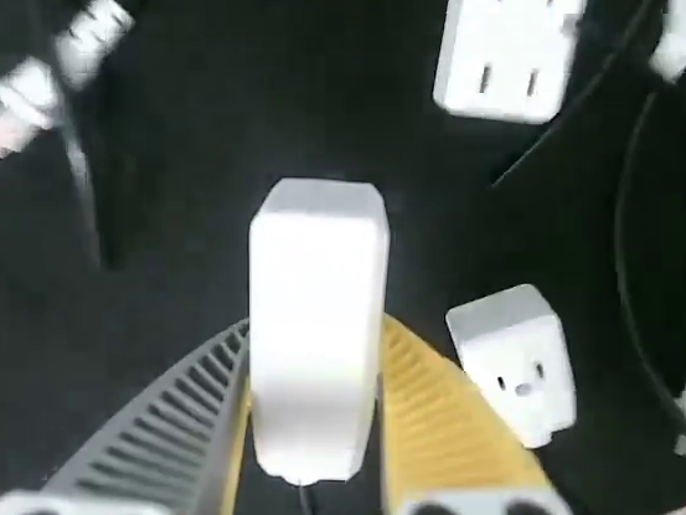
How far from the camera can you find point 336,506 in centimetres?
22.5

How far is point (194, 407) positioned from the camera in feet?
0.315

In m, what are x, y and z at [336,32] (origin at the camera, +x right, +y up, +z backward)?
(-0.002, 0.063, -0.158)

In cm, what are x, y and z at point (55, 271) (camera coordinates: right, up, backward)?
(-9.5, -0.5, -18.3)

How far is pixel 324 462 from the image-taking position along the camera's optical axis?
0.111m

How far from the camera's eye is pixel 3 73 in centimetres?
15.9

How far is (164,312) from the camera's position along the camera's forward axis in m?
0.190

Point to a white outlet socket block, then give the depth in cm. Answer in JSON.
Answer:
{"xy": [315, 377], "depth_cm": 10.4}

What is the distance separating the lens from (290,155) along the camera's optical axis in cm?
17.0

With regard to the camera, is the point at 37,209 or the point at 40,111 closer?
the point at 40,111

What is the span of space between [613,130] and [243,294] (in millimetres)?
124

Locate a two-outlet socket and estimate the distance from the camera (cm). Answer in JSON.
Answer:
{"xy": [511, 35], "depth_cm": 14.0}

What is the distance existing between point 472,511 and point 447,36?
121 mm

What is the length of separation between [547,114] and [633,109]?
3.7 cm

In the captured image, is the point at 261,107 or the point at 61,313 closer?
the point at 261,107

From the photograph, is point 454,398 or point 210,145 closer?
point 454,398

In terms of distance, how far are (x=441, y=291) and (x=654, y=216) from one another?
0.068 metres

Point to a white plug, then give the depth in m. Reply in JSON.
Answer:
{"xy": [80, 56], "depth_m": 0.148}

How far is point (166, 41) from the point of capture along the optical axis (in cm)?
15.7

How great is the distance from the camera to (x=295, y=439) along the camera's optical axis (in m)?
0.109

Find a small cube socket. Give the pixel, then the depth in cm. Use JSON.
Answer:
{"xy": [514, 358], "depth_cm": 17.5}
